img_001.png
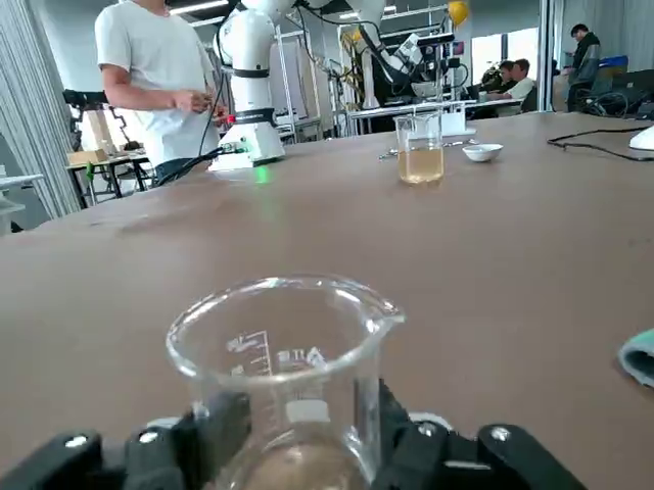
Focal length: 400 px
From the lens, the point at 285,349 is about 137 mm away.
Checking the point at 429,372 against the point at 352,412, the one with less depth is the point at 352,412.
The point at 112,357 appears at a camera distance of 242 mm.
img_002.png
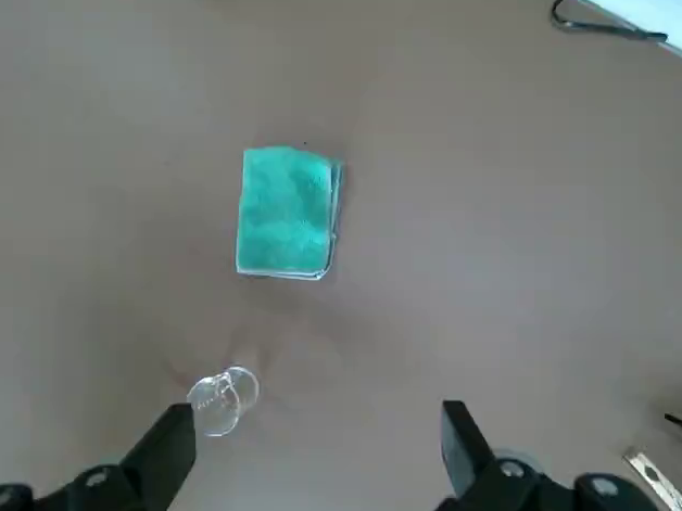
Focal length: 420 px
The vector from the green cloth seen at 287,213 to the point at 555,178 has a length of 306 mm.
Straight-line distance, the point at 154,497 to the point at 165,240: 453 mm.
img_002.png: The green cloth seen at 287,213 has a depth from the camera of 489 mm.
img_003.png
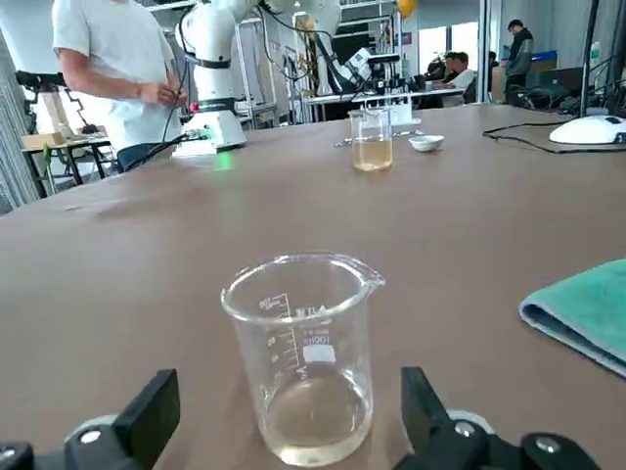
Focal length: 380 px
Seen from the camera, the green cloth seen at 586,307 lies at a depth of 213 mm.
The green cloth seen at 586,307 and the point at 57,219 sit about 673 mm from each other.
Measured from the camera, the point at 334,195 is 541 mm away.
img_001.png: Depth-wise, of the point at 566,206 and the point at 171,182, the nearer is the point at 566,206.
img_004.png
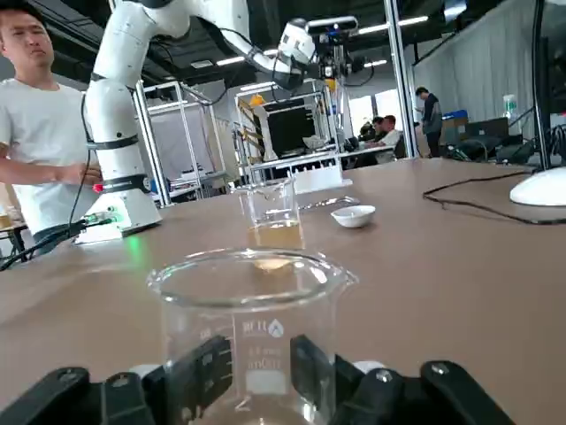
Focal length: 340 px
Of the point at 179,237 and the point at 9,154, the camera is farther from the point at 9,154.
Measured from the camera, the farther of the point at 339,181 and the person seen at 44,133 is the person seen at 44,133.
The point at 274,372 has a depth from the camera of 111 mm.
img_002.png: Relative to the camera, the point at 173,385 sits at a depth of 517 mm.
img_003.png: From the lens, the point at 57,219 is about 587 mm away.
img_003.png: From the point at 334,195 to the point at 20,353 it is 391 mm.
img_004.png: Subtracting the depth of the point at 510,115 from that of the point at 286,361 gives -1253 mm.
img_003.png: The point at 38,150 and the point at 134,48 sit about 1879 mm from each other.
